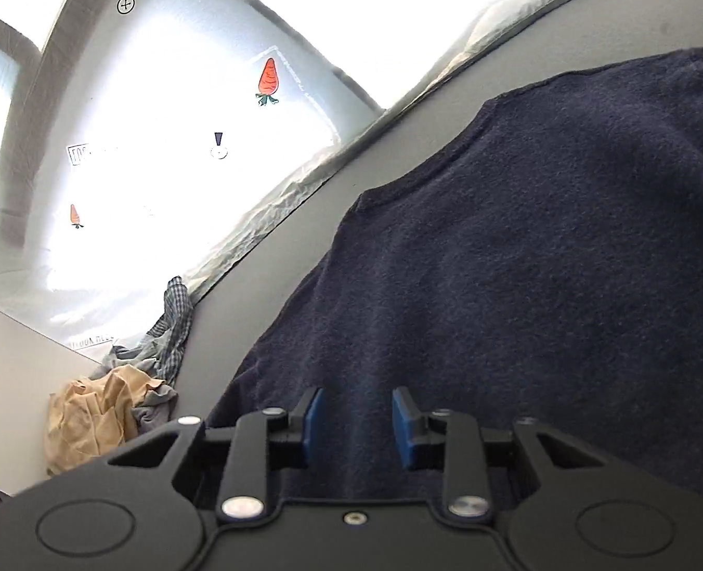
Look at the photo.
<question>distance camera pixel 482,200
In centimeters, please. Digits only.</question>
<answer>26.9</answer>
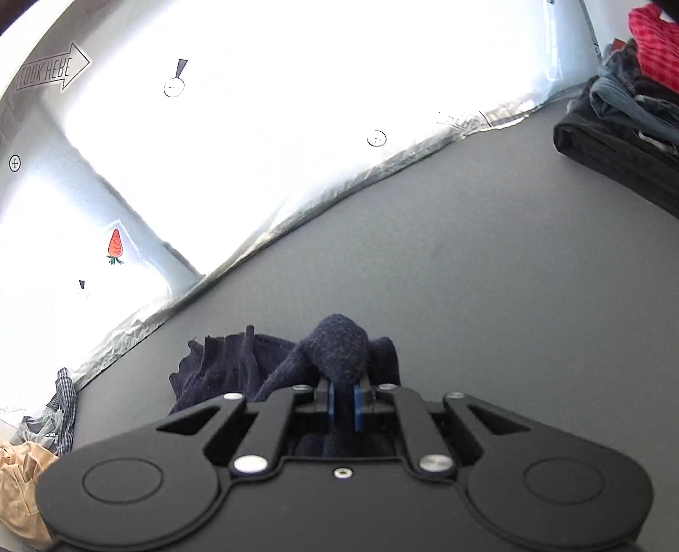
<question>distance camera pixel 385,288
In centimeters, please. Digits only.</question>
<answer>32.2</answer>
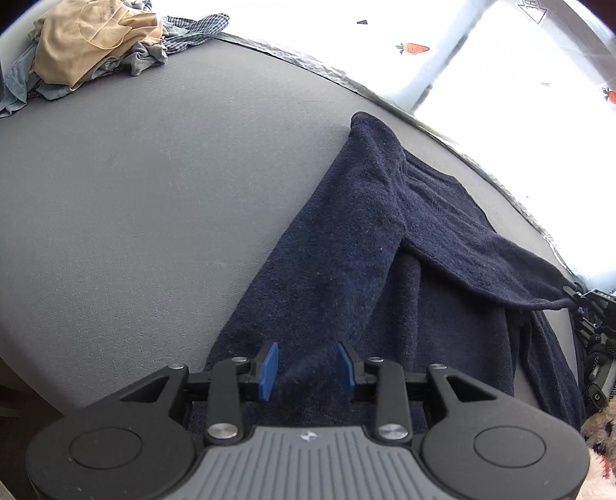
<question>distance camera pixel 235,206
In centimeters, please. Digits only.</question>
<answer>29.1</answer>
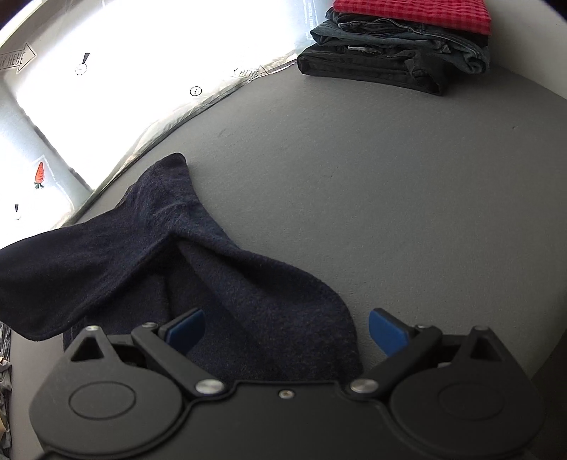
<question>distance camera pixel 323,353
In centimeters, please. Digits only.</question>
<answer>15.3</answer>
